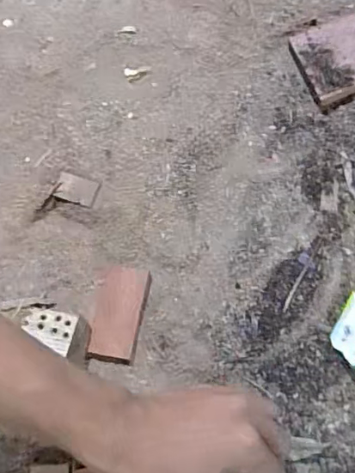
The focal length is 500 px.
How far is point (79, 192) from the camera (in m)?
0.455
